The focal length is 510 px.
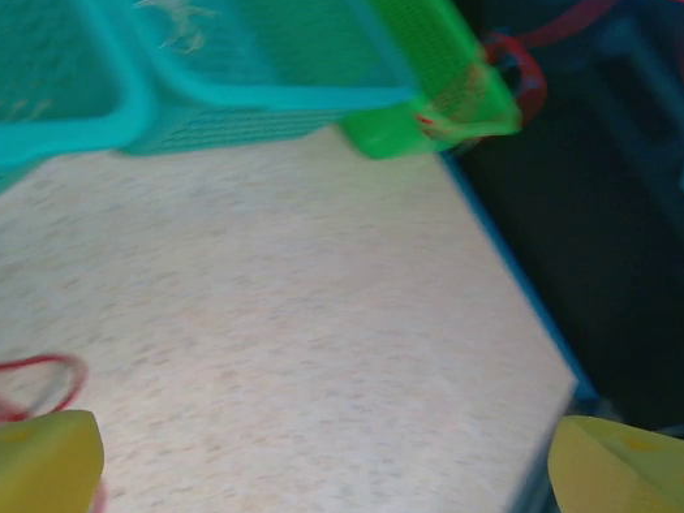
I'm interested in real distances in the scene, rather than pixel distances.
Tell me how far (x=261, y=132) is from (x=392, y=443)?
0.245 m

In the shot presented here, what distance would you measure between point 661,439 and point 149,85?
22.9 cm

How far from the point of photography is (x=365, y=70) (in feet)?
1.416

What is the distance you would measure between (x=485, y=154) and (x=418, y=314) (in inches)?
12.44

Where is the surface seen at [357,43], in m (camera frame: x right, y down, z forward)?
(0.013, -0.182, 0.431)

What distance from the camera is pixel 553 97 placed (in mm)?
620

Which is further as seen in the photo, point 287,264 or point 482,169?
point 482,169

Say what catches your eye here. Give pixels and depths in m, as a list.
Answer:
- worktop (331, 335): 0.372 m

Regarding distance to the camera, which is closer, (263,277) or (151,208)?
(151,208)

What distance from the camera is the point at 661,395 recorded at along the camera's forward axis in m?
0.625

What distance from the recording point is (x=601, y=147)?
602mm

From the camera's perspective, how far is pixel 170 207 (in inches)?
12.79

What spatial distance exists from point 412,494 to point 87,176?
29.7 centimetres

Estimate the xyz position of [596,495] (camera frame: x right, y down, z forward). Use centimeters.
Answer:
(4.0, 3.8, 8.2)

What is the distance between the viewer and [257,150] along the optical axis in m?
0.413

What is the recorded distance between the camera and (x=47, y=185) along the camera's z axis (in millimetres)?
274

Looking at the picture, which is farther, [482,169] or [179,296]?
[482,169]

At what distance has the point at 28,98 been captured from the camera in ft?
0.755
